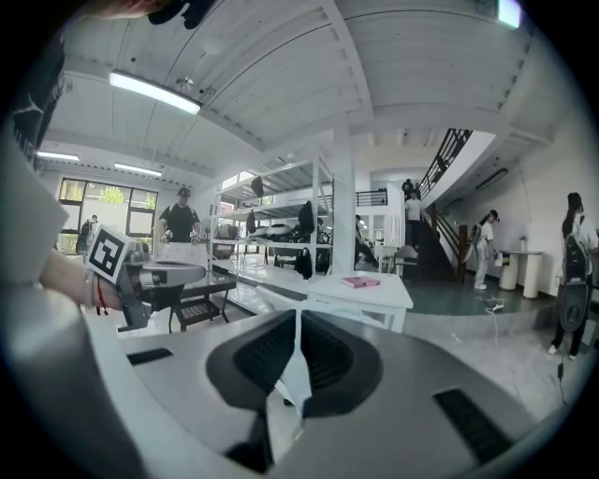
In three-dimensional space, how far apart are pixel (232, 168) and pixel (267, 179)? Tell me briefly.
The Euclidean distance from pixel (232, 168) to pixel (267, 179) measures 197 centimetres.
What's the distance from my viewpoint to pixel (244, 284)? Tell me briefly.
The distance between the lens and pixel (244, 284) is 260 centimetres.
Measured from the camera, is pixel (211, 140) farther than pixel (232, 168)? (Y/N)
N
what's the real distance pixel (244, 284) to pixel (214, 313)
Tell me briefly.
From pixel (244, 284) to pixel (214, 313) it is 148 centimetres.
